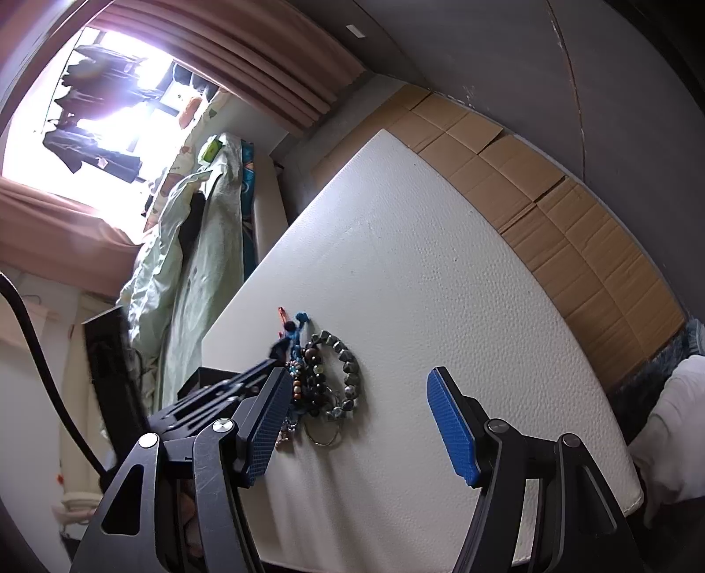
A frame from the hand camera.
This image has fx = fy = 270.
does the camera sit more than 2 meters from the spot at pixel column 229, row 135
No.
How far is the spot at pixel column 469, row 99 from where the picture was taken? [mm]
~633 millimeters.
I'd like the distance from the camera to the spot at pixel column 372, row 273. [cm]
~20.0 centimeters.
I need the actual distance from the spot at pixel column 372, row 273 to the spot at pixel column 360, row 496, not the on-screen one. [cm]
~16.4 centimeters.
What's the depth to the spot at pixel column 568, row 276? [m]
~0.435 meters.
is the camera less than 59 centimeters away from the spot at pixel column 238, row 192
No.
